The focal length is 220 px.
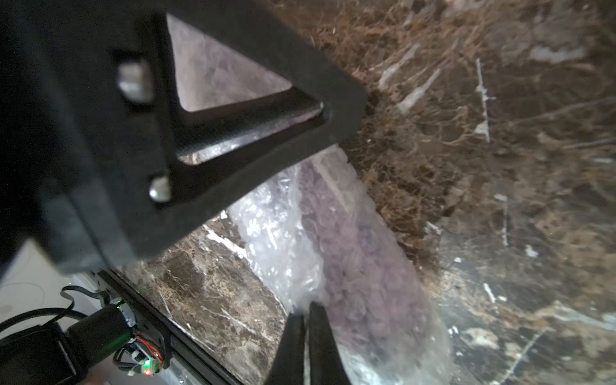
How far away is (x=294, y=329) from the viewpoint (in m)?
0.08

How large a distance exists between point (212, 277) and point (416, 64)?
245 millimetres

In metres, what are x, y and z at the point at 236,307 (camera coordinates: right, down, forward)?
(-0.072, 0.111, 0.221)

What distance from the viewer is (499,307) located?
0.11 m

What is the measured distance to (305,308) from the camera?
8.7 centimetres

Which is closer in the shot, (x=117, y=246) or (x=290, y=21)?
(x=117, y=246)

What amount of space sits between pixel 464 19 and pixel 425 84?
0.03 meters

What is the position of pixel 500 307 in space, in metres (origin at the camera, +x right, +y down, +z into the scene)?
(0.101, 0.056, 0.112)

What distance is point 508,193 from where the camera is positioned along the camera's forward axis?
0.331 ft

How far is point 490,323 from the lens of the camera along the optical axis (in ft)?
0.38

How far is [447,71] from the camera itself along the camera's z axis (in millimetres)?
102

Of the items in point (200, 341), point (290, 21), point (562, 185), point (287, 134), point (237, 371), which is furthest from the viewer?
point (200, 341)

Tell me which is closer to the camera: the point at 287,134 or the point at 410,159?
the point at 287,134

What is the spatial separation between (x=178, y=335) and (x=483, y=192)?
0.37 metres

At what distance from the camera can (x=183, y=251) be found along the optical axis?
0.24 metres

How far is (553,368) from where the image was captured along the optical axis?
0.11 meters

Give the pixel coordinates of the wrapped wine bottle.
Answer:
(349, 249)

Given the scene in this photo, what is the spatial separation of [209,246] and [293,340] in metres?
0.18
